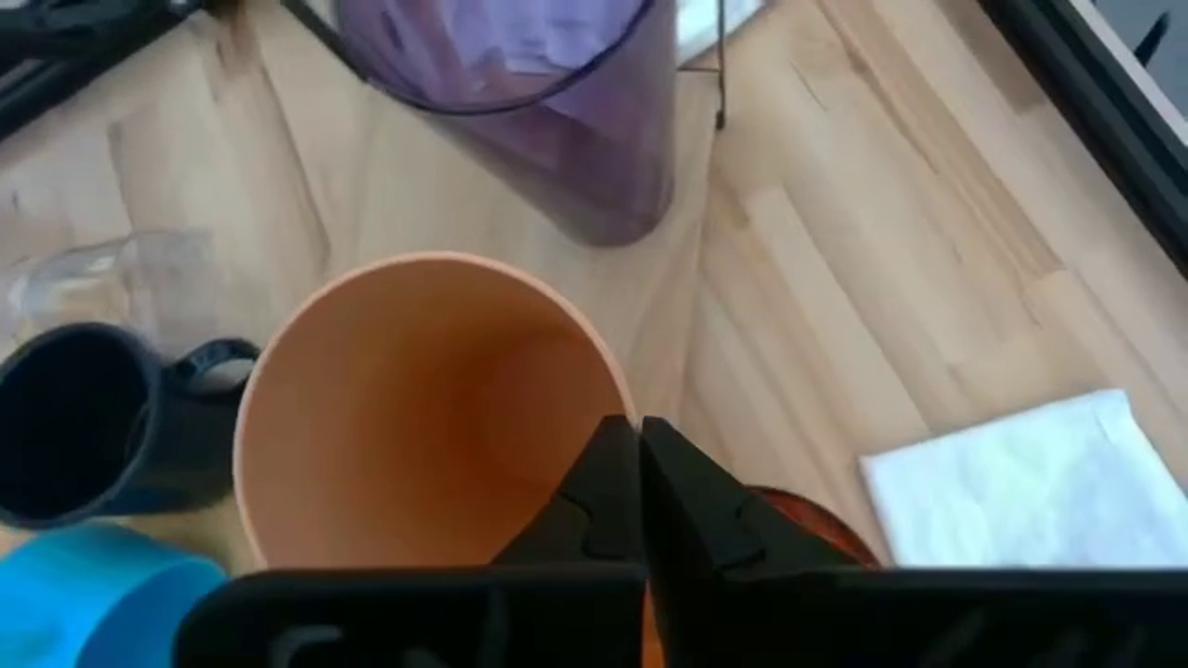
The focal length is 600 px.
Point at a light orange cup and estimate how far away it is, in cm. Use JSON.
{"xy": [435, 388], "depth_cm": 15.7}
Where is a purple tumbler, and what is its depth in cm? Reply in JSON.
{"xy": [554, 112], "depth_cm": 14.3}
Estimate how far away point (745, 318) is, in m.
0.32
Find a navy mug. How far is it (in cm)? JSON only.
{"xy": [117, 418], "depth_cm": 34.8}
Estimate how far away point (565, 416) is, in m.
0.17
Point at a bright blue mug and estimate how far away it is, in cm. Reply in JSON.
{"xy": [101, 587], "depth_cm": 29.6}
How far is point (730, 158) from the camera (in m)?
0.33
